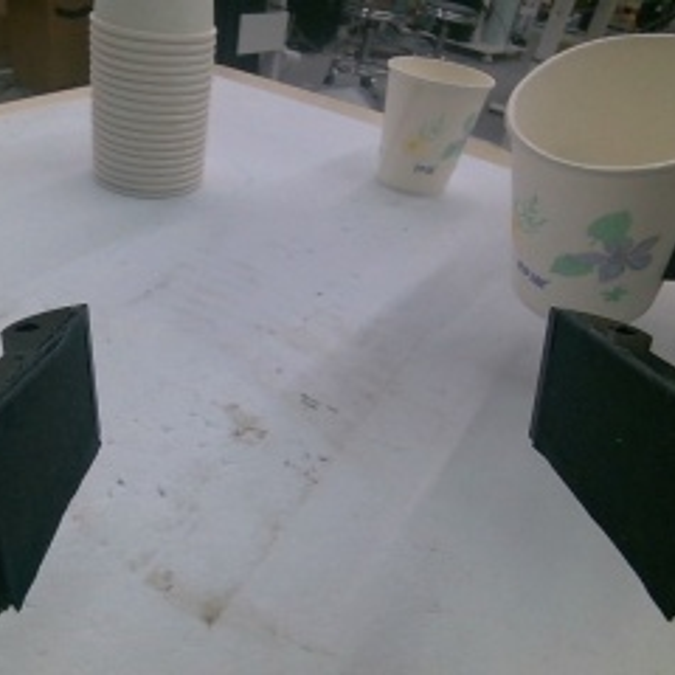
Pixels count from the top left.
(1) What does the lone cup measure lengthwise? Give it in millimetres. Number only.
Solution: 99
